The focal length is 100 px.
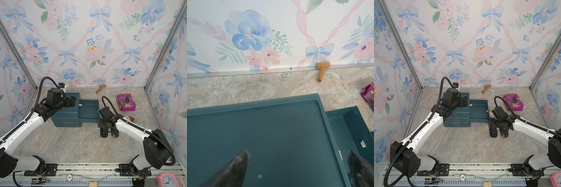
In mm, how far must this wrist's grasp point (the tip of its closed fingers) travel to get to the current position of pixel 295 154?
44

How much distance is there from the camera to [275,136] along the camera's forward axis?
14.4cm

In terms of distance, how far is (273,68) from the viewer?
0.528 metres

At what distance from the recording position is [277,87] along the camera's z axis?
45.5 cm

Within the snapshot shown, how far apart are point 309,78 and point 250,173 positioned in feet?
1.390

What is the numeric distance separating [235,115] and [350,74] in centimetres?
56.3

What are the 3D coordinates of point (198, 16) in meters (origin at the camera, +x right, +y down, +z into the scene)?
(-0.236, -0.211, 0.359)

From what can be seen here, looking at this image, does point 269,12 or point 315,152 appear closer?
point 315,152

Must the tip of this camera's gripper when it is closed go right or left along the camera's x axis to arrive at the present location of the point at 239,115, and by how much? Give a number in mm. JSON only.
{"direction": "left", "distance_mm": 73}

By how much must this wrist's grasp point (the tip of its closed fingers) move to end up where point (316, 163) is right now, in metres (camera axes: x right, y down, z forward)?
(0.028, 0.030, 0.031)

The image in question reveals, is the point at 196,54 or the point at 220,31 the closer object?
the point at 220,31

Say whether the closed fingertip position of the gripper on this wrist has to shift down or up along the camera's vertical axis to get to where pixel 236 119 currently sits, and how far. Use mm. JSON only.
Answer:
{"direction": "up", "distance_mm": 18}

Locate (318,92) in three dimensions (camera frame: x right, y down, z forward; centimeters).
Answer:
(17.1, -0.5, 44.1)

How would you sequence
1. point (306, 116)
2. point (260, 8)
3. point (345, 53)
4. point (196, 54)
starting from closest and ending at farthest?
point (306, 116), point (260, 8), point (196, 54), point (345, 53)

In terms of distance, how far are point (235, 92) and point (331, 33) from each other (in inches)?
17.94

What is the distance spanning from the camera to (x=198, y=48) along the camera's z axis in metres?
0.433

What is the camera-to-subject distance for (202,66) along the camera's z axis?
0.492 meters

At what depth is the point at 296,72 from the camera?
0.498 metres

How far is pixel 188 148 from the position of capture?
0.466ft

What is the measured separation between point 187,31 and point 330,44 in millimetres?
525

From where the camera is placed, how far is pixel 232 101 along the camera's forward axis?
42.4 centimetres

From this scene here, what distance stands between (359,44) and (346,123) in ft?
1.325

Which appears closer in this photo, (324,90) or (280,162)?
(280,162)

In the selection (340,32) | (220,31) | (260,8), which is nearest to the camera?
(260,8)

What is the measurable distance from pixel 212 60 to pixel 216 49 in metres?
0.053

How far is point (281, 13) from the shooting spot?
360 millimetres

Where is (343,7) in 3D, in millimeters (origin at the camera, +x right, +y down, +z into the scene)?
(232, -294, 351)
